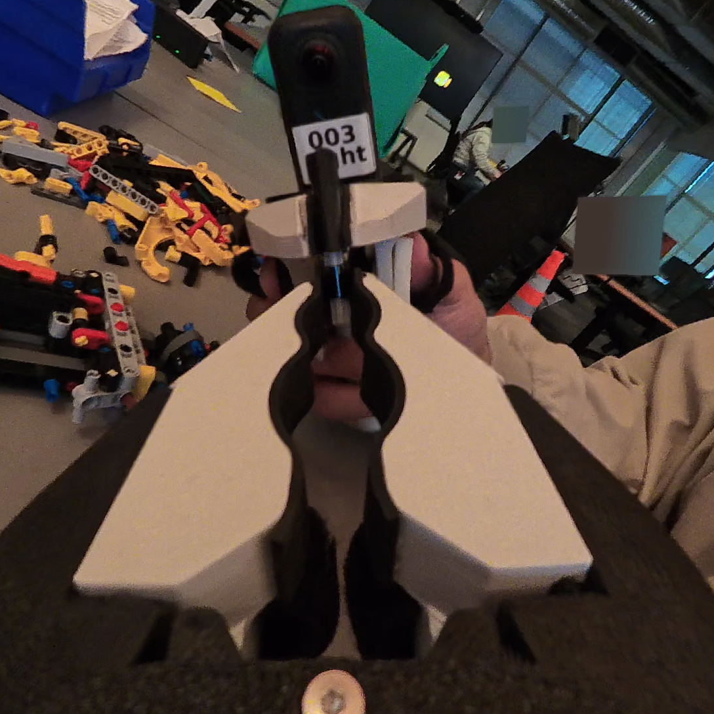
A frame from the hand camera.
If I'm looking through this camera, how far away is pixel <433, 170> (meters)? 4.851
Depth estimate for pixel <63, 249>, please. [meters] 0.304
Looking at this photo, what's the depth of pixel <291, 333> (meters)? 0.110
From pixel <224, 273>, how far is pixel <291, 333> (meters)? 0.310
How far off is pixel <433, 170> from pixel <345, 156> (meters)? 4.919
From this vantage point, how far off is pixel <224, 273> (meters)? 0.400
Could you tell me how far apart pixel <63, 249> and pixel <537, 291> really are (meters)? 2.095
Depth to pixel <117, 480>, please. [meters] 0.077
